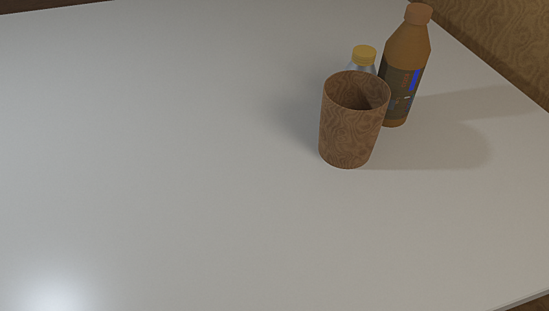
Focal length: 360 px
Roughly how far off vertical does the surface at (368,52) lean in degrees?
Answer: 90
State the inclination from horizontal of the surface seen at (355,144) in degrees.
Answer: 88
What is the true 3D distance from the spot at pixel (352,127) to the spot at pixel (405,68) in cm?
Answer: 11.4
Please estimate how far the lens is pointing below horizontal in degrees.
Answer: 48
